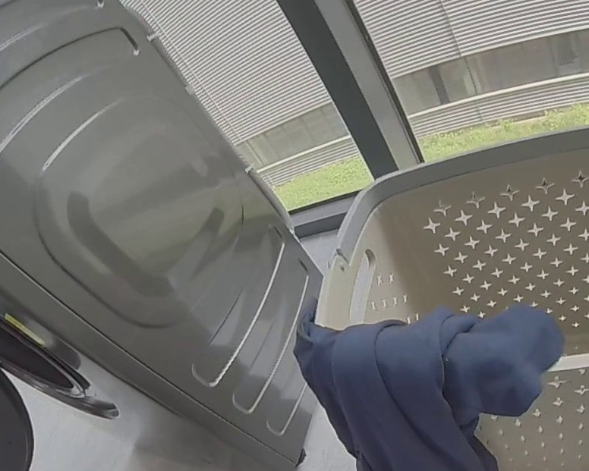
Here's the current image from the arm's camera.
**Question:** ok so the point at <17, 327> and the point at <206, 382>, which one is further away from the camera in this shot
**Answer:** The point at <206, 382>

**Question:** Say the depth of the point at <380, 376>. Measure in mm.
**Answer:** 242 mm

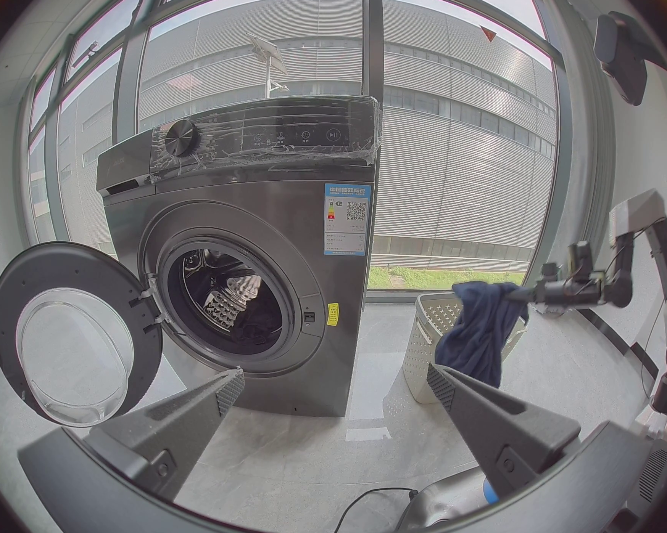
**Question:** ok so the point at <309, 415> and the point at <451, 143>, which one is further away from the camera in this shot
**Answer:** The point at <451, 143>

**Question:** Say the depth of the point at <510, 262>. Measure in mm.
**Answer:** 1190 mm

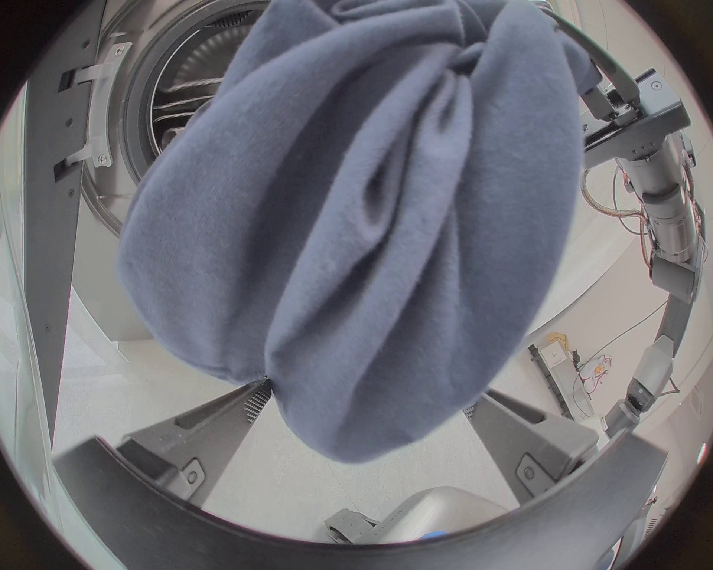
**Question:** ok so the point at <254, 450> and the point at <443, 433>, which one is further away from the camera in this shot
**Answer:** The point at <443, 433>

**Question:** Say the depth of the point at <443, 432>. Measure in mm.
**Answer:** 551 mm

